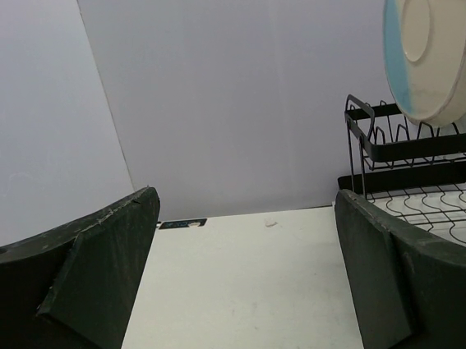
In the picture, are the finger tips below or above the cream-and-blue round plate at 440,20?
Below.
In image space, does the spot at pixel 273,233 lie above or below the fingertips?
Below.
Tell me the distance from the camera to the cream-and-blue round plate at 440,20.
10.9in.
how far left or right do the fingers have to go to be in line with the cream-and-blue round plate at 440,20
Right: 6.5in.
